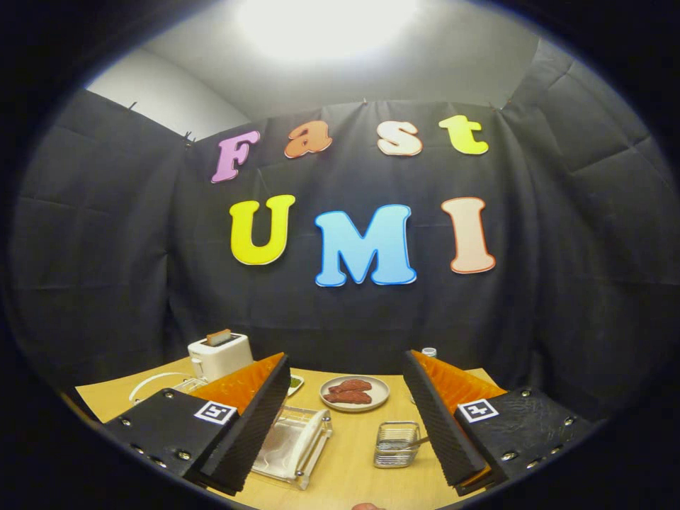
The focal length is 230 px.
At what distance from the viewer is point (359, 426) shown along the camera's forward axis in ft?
1.23

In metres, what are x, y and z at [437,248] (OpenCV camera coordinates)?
(0.325, -0.026, 0.730)

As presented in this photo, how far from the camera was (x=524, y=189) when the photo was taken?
64.1cm

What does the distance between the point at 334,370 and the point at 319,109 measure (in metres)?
1.31

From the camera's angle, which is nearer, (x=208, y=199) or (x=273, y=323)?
(x=273, y=323)

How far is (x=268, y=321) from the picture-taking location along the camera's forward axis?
80.6 centimetres

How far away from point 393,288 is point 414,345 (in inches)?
9.24

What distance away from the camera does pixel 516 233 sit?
664 mm

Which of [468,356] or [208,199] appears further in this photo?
[208,199]

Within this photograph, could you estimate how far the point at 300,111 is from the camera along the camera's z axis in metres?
0.95

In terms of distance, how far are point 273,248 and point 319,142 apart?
55.1cm

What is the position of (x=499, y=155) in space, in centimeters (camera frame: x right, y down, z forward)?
(64.5, -48.1, 70.2)

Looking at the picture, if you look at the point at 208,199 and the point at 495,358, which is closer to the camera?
the point at 495,358

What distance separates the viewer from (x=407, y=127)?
2.703 ft

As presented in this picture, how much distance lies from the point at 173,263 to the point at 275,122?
93.7 cm

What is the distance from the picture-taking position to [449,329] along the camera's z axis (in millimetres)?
675

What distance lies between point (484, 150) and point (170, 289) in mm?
1613

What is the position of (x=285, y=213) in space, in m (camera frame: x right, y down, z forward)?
(-0.210, -0.182, 0.860)

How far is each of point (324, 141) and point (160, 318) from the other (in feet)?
4.03

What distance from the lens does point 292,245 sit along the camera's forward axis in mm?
835

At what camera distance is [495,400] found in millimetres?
58
